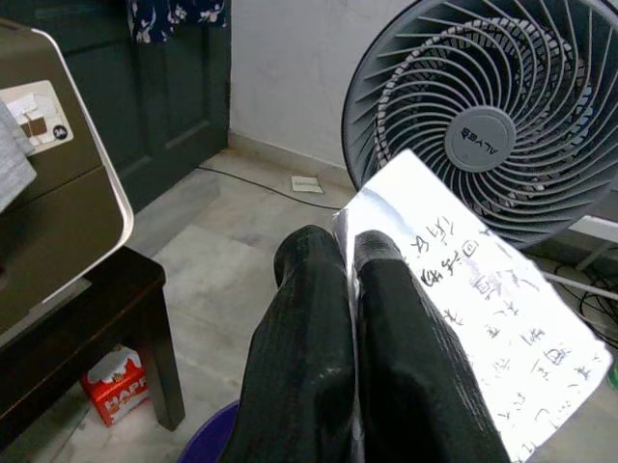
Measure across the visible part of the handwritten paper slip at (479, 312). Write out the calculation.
Real size ≈ 7.8 cm
Opposite edges: (365, 186), (570, 414)
Size in pixels = √((570 − 365)² + (414 − 186)²) = 307 px
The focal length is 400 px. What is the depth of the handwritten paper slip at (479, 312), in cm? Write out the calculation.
Distance from the camera = focal length × real size / size in pixels = 400 × 7.8 / 307 = 10.2 cm
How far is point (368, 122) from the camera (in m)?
0.397
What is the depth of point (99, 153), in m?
0.383
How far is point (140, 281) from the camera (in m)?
0.497
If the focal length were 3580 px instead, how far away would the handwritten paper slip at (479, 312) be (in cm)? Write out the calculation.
Distance from the camera = focal length × real size / size in pixels = 3580 × 7.8 / 307 = 91.0 cm
